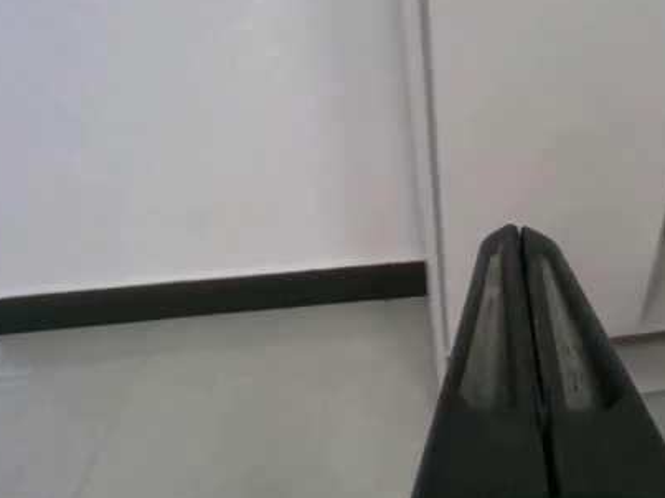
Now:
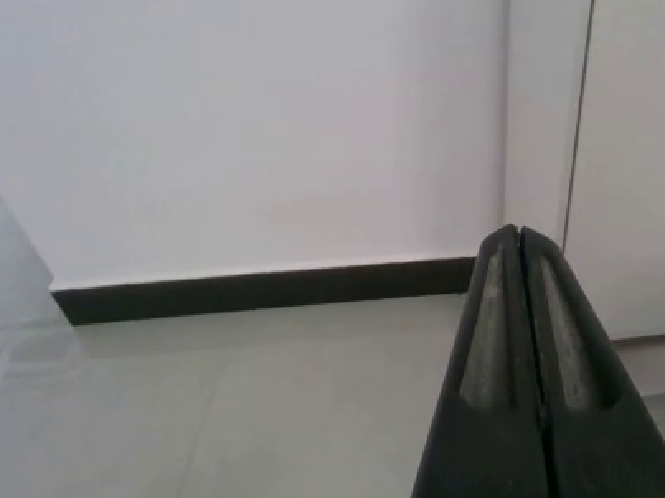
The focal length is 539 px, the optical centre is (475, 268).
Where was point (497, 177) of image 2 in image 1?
[414, 183]
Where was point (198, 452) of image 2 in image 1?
[97, 464]
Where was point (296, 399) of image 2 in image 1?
[205, 409]
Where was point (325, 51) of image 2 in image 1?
[223, 59]
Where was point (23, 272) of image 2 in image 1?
out of view
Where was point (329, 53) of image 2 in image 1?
[227, 60]
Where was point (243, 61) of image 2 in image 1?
[140, 69]
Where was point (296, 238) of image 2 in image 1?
[214, 246]
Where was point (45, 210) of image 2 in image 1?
out of view
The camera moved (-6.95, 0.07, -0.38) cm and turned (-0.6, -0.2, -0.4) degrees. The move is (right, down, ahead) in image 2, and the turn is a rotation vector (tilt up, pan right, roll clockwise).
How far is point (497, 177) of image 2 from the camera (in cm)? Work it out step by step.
Match in image 1: (414, 183)
Lens distortion: small
Corrected for the turn = (414, 183) rotated by (0.6, 0.2, 0.4) degrees = (416, 177)
Disparity in x = 416 - 497 = -81 px
Pixels from centre = 416 - 475 = -59 px
Depth = (focal length × move right - pixels from centre × move ahead) / disparity = (539 × (-6.95) - (-59) × (-0.38)) / (-81) = (-3746.05 - 22.42) / (-81) = -3768.47 / (-81) = 46.5 cm
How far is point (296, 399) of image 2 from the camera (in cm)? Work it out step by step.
Match in image 1: (205, 409)
Lens distortion: small
Corrected for the turn = (205, 409) rotated by (0.6, 0.2, 0.4) degrees = (207, 401)
Disparity in x = 207 - 296 = -89 px
Pixels from centre = 207 - 475 = -268 px
Depth = (focal length × move right - pixels from centre × move ahead) / disparity = (539 × (-6.95) - (-268) × (-0.38)) / (-89) = (-3746.05 - 101.84) / (-89) = -3847.89 / (-89) = 43.2 cm
